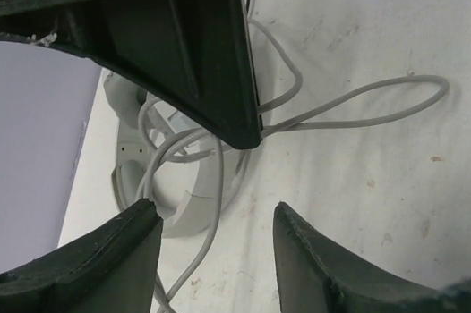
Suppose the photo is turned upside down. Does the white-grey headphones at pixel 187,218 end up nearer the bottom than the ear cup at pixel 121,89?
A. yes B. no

B. no

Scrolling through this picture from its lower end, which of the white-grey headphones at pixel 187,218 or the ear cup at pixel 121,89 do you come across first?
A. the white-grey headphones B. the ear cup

A. the white-grey headphones

